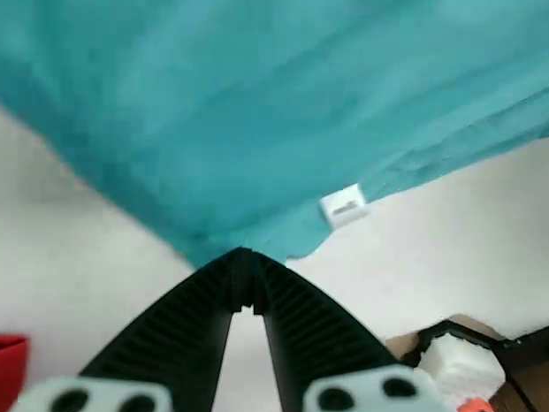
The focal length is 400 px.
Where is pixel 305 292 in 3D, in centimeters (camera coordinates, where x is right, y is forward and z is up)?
(0.8, 10.7, -2.3)

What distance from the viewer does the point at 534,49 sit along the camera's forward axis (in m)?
0.14

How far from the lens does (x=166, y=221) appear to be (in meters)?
0.16

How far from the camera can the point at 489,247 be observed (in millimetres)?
194

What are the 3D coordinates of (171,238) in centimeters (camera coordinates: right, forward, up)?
(-4.1, 16.1, -1.3)

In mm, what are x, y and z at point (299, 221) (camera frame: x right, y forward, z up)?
(10, 165, -6)

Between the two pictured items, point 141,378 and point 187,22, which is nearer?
point 141,378

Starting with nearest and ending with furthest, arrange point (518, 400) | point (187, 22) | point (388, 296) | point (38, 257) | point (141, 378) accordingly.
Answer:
1. point (141, 378)
2. point (187, 22)
3. point (38, 257)
4. point (388, 296)
5. point (518, 400)

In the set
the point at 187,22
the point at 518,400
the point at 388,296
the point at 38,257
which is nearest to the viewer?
the point at 187,22

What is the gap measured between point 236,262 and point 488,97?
10.8 cm

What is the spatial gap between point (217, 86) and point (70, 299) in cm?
11.1

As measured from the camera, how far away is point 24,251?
151mm

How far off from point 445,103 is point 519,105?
0.03 m

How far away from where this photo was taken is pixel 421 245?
185 millimetres

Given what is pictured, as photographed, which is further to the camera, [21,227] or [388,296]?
[388,296]

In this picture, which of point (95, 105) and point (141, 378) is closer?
point (141, 378)

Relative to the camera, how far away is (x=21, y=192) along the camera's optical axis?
137 millimetres

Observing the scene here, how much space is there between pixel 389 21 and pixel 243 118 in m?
0.06

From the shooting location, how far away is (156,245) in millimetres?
161

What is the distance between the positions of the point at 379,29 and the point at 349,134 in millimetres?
36

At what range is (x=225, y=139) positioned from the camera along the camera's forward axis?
0.461 ft

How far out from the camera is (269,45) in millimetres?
124
